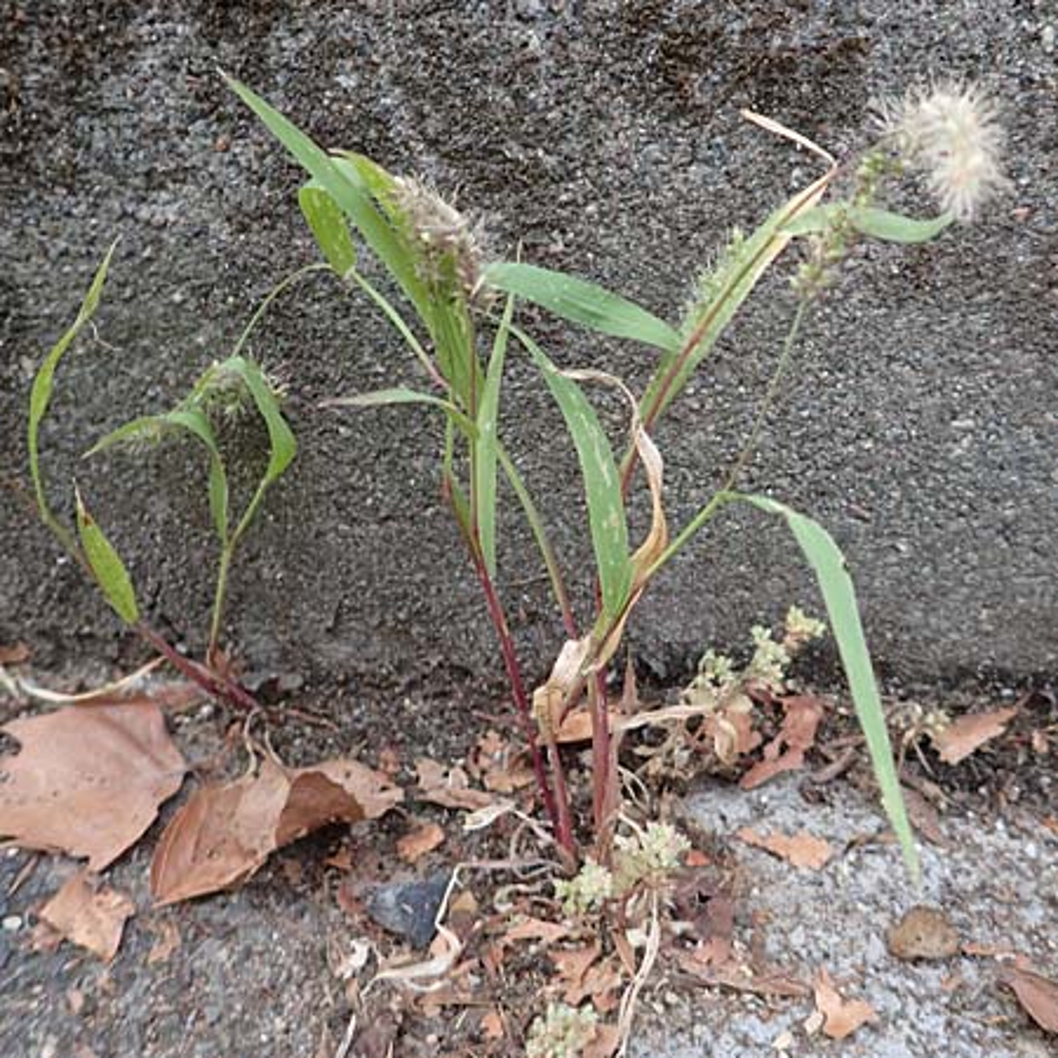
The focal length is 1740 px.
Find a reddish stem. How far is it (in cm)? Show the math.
Pixel: (527, 718)
Edge pixels: (471, 546), (572, 854)
Size in pixels = sqrt((572 - 471)^2 + (854 - 546)^2) = 324 px
True size ≈ 7.5 cm
Distance = focal length * true size / size in pixels = 1740 * 7.5 / 324 = 40.3 cm
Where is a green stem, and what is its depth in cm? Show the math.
Pixel: (539, 541)
Edge pixels: (499, 443), (577, 638)
Size in pixels = sqrt((577 - 499)^2 + (638 - 443)^2) = 210 px
True size ≈ 4.5 cm
Distance = focal length * true size / size in pixels = 1740 * 4.5 / 210 = 37.3 cm
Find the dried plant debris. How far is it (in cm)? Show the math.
Pixel: (259, 821)
Edge pixels: (151, 868), (377, 772)
Size in pixels = sqrt((377 - 151)^2 + (868 - 772)^2) = 246 px
True size ≈ 5.9 cm
Distance = focal length * true size / size in pixels = 1740 * 5.9 / 246 = 41.7 cm
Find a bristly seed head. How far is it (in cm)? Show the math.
Pixel: (951, 144)
Edge pixels: (913, 92), (988, 198)
Size in pixels = sqrt((988 - 913)^2 + (198 - 92)^2) = 130 px
True size ≈ 2.2 cm
Distance = focal length * true size / size in pixels = 1740 * 2.2 / 130 = 29.4 cm
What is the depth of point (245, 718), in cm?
45.7
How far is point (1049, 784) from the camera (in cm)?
43.8
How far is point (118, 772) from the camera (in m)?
0.437
